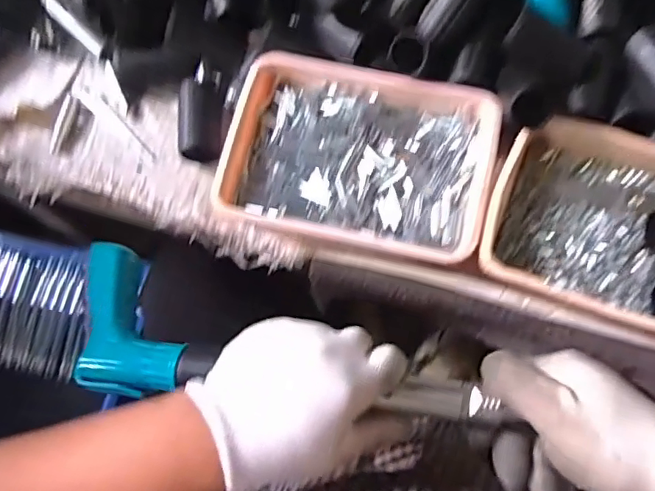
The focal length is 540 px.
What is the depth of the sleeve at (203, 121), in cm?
44.7
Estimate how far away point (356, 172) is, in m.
0.407
